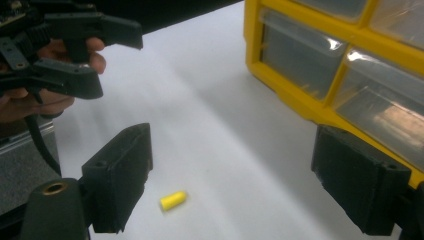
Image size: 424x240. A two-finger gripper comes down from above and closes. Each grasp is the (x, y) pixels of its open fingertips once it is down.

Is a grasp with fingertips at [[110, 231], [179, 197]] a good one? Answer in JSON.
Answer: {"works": false, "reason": "finger_hits_object"}

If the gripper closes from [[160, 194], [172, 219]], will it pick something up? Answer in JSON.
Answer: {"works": true}

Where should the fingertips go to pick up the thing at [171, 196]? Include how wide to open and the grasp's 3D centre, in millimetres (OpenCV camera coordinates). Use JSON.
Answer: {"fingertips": [[169, 187], [180, 217]], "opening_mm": 33, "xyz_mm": [-36, 81, 215]}

